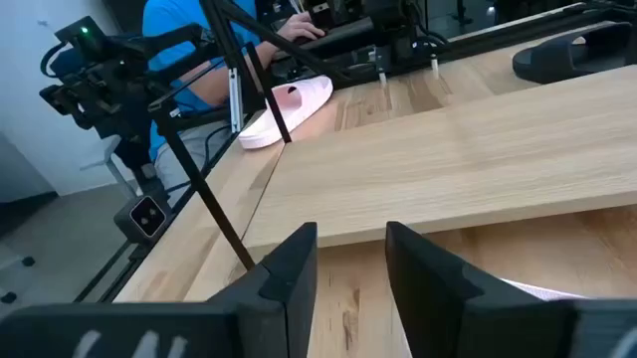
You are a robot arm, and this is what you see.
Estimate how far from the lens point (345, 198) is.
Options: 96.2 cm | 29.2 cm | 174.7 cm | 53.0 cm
29.2 cm
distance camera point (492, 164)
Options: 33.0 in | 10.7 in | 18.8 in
10.7 in
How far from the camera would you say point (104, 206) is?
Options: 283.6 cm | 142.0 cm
283.6 cm
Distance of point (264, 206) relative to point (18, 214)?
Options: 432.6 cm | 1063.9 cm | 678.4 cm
432.6 cm
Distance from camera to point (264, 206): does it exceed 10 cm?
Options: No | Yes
Yes
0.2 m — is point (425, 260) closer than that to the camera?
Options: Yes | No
Yes
